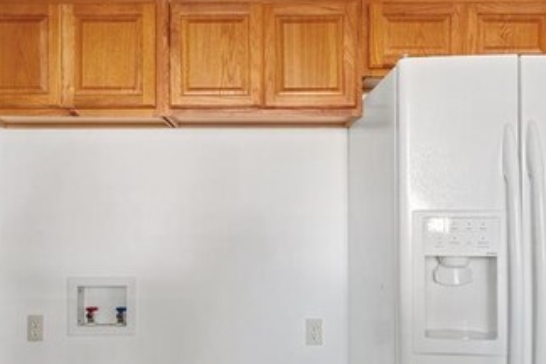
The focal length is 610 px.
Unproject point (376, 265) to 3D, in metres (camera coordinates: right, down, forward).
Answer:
(0.34, 0.27, 2.00)

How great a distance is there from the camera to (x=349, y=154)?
2566 millimetres

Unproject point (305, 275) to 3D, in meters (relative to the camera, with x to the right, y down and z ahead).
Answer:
(0.14, 0.40, 2.60)

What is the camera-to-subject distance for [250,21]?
2297 mm

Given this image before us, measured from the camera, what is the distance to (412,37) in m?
2.36

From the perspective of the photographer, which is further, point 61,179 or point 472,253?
point 61,179

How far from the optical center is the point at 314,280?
261 centimetres

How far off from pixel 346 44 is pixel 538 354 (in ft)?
4.16

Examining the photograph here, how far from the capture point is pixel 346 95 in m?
2.30

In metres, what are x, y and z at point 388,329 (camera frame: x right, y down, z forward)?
(0.35, 0.44, 1.83)

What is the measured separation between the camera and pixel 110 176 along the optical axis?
259 cm

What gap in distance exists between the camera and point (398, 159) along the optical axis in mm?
1715

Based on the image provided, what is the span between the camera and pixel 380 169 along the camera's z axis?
1.95 m

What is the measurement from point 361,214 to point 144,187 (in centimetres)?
94

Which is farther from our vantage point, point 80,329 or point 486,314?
point 80,329

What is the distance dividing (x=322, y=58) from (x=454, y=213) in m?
0.90

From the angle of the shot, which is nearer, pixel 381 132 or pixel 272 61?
pixel 381 132

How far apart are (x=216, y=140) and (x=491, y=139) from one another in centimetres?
125

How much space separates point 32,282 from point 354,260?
1.36 meters

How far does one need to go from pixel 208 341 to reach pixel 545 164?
5.03 feet

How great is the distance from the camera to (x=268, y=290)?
8.53ft
